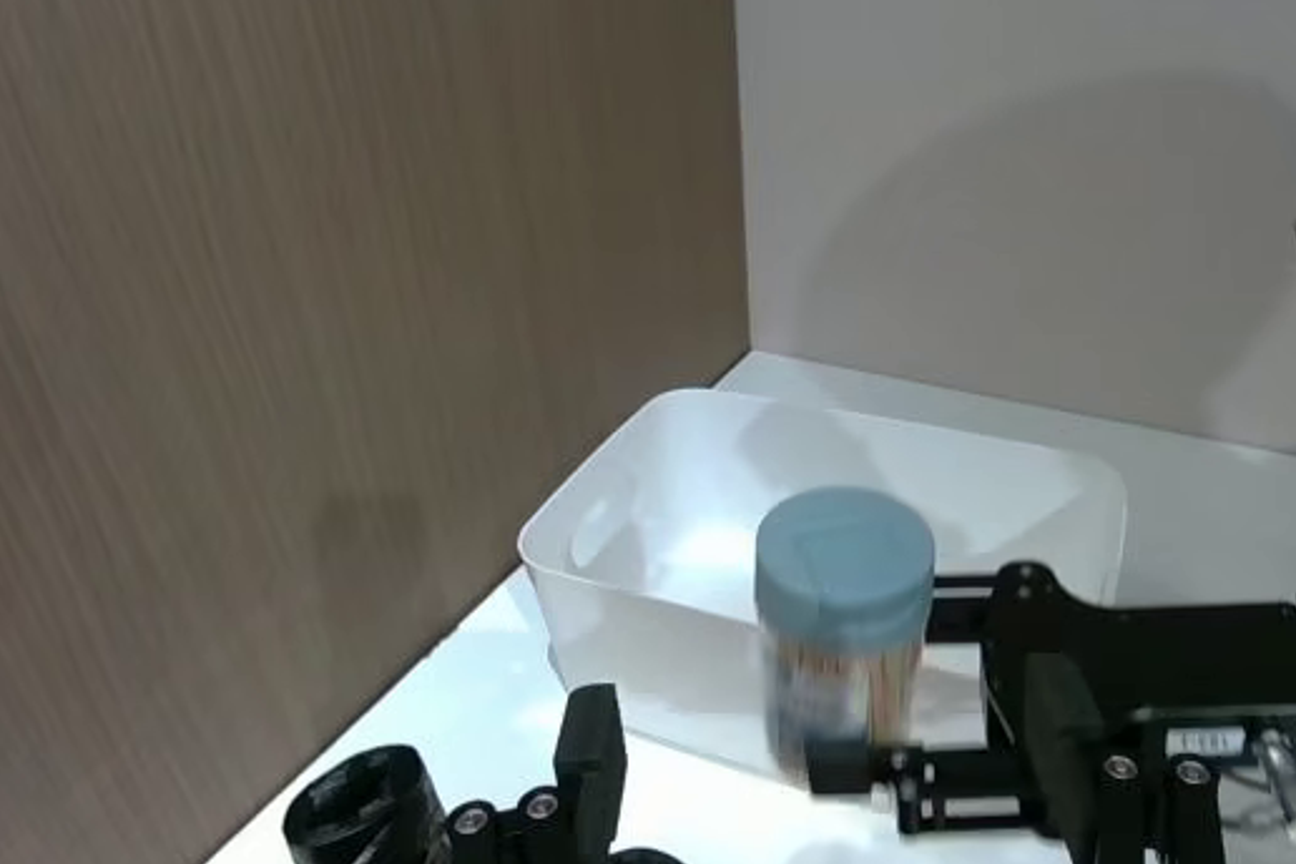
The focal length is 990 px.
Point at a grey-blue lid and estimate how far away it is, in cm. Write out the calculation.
Location: (842, 553)
Edge pixels: (757, 571), (933, 571)
Apparent size = 933 - 757 = 176 px
Physical size ≈ 4.7 cm
Distance from the camera = focal length · physical size / apparent size = 990 · 4.7 / 176 = 26.4 cm
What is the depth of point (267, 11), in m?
0.439
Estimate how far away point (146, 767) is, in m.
0.457
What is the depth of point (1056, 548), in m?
0.614
